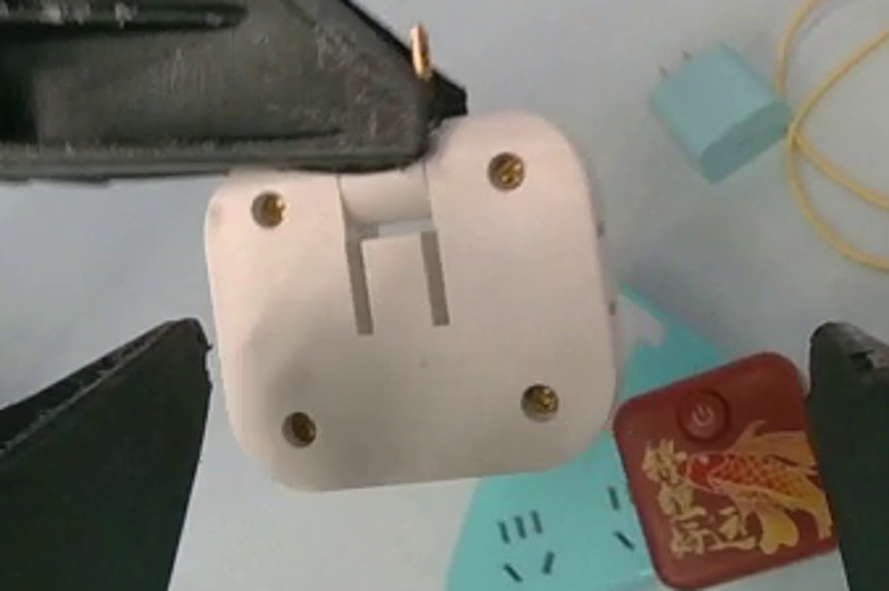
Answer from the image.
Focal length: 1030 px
To make the white plug at column 406, row 295 as far from the camera as the small teal charger at column 719, row 109, which way would the white plug at column 406, row 295 need to move, away from the camera or toward the camera?
A. toward the camera
B. away from the camera
B
If the teal socket strip at column 543, row 550 should be pushed toward the red cube adapter at column 727, row 471, do the fingers go on its right or left side in the camera image?
A. right
B. left
B
If a banner gradually covered the image from the bottom up, which of the small teal charger at column 719, row 109 or the white plug at column 406, row 295 would be hidden first?
A. the white plug
B. the small teal charger
A
Which of the red cube adapter at column 727, row 471 or the white plug at column 406, row 295 sits with a smaller gap to the image's upper border?
A. the white plug
B. the red cube adapter
A
Where should a robot be, right or left of the small teal charger at column 719, row 109, to push it away from the side edge of the picture it's nearest?
A. right
B. left
A
If this image were displayed normally, would the red cube adapter at column 727, row 471 show up on the left or right half?
A. right
B. left
A
